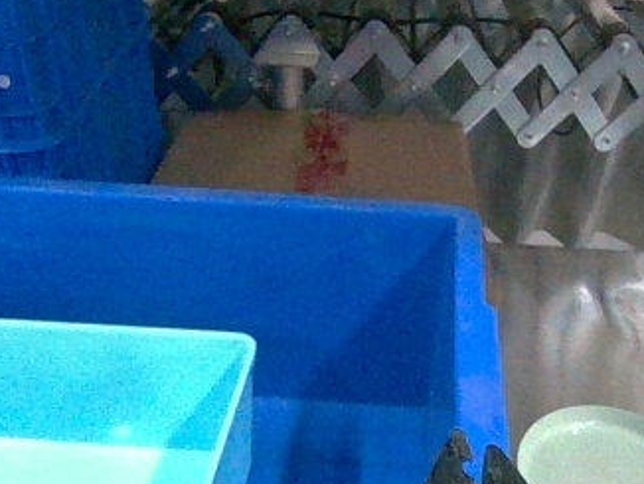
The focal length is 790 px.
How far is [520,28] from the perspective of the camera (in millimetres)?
1077

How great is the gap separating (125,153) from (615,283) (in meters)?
0.659

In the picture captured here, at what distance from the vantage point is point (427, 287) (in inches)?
21.32

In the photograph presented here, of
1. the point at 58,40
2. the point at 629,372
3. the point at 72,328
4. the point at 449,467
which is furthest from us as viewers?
the point at 629,372

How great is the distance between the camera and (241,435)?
0.496 metres

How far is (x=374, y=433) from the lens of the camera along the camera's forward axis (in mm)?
574

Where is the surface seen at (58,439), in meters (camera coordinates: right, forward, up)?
(-0.181, 0.561, -0.138)

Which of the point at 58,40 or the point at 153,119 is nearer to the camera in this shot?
the point at 58,40

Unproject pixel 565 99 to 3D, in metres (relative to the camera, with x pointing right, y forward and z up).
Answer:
(0.332, 1.068, 0.194)

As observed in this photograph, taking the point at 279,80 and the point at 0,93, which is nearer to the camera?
the point at 0,93

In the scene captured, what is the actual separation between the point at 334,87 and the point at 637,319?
50.9 cm

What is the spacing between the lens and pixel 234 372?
0.510 m

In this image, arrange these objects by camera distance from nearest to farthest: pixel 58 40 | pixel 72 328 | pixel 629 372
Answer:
pixel 72 328, pixel 58 40, pixel 629 372

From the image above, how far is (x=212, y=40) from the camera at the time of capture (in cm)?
110.6

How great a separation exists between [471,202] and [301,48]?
0.335 meters

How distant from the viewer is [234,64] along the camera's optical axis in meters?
1.111

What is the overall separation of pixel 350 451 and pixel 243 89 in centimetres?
67.0

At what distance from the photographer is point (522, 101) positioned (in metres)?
1.110

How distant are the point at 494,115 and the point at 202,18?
426 millimetres

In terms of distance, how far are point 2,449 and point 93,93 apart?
1.149ft

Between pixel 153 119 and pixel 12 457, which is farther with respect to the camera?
pixel 153 119

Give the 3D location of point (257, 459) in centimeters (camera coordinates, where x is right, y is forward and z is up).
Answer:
(-4.5, 55.7, -15.3)

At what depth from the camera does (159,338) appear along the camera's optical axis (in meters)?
0.507
